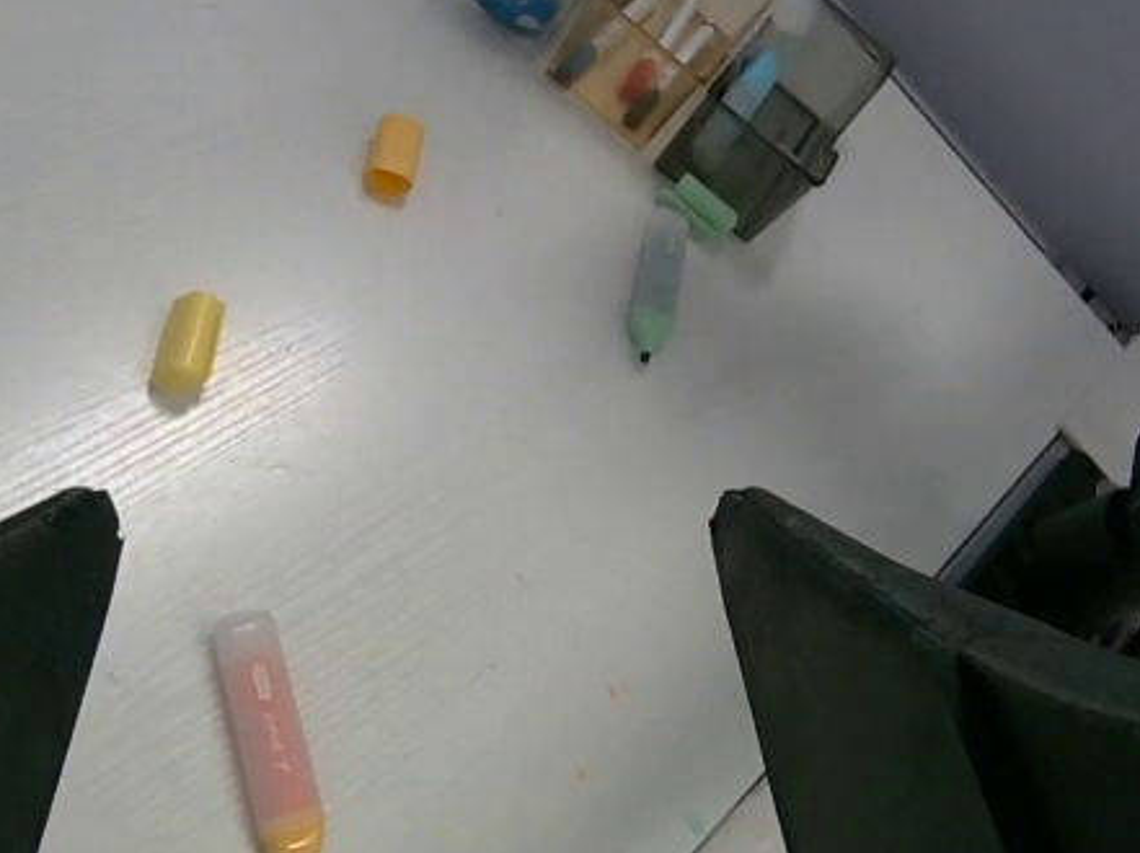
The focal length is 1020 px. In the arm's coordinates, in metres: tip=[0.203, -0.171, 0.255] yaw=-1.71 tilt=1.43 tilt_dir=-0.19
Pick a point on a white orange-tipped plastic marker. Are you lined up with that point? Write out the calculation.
White orange-tipped plastic marker: pixel (285, 810)
Where the gripper would land if it went straight down: (176, 779)
Offset right in the image: about 0.037 m
Offset up in the image: about -0.009 m
Image right, in the arm's axes = (cos(yaw), sin(yaw)) = (cos(-1.71), sin(-1.71)) = (-0.139, -0.990)
Image up, in the arm's axes = (-sin(yaw), cos(yaw)) = (0.990, -0.139)
Move = offset right * image right + offset up * image up = 0.037 * (-0.139, -0.990) + (-0.009) * (0.990, -0.139) = (-0.014, -0.035) m
Target = tip + move = (0.203, -0.171) + (-0.014, -0.035) = (0.189, -0.206) m
Length of the move = sqrt((-0.014)^2 + (-0.035)^2) = 0.038 m
Lined up (within 0.02 m)? 0.038 >= 0.02, so no
